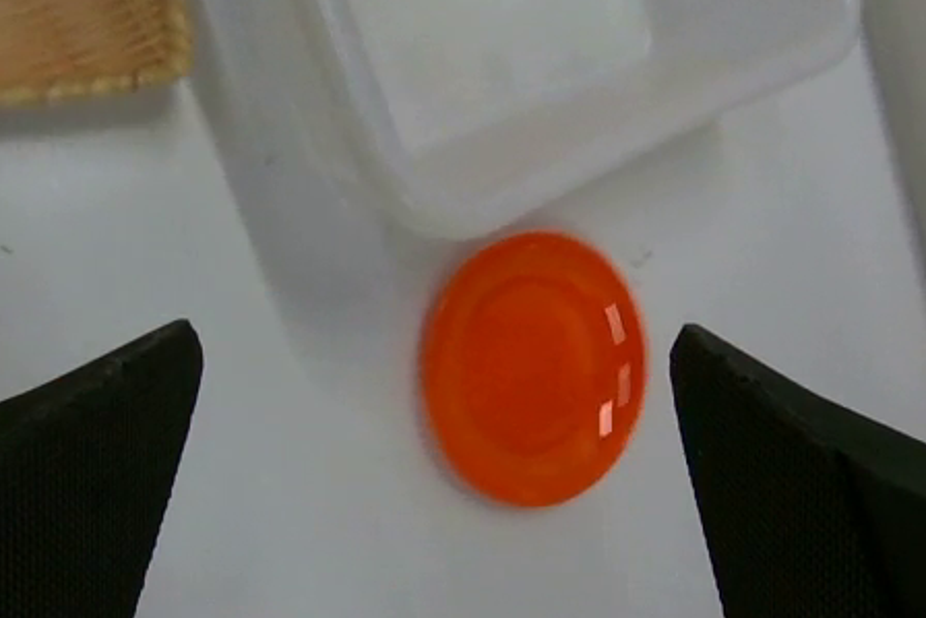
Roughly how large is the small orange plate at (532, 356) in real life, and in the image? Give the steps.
Physical size ≈ 15.1 cm
Opposite edges: (506, 239), (562, 500)
Size in the image = √((562 − 506)² + (500 − 239)²) = 267 px
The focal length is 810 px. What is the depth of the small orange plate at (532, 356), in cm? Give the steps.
Distance = focal length × physical size / size in the image = 810 × 15.1 / 267 = 45.8 cm
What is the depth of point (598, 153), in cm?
34.3
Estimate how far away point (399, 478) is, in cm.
42.0
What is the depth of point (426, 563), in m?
0.425
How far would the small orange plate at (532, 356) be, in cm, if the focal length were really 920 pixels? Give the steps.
Distance = focal length × physical size / size in the image = 920 × 15.1 / 267 = 52.0 cm
